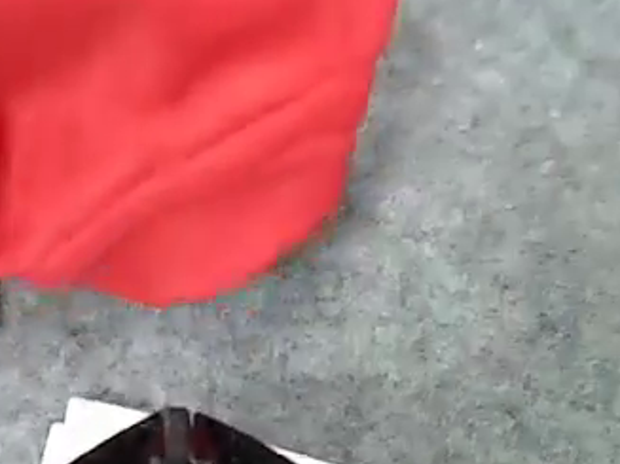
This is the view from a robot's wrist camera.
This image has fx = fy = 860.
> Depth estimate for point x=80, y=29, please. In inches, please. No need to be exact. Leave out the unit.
4
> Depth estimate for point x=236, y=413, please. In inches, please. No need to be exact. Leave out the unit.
6
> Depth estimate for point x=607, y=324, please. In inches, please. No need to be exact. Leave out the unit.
7
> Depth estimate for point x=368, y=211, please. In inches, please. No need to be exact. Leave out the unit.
6
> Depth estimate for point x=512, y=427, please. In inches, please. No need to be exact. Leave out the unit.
6
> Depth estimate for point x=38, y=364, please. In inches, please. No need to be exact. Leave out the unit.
6
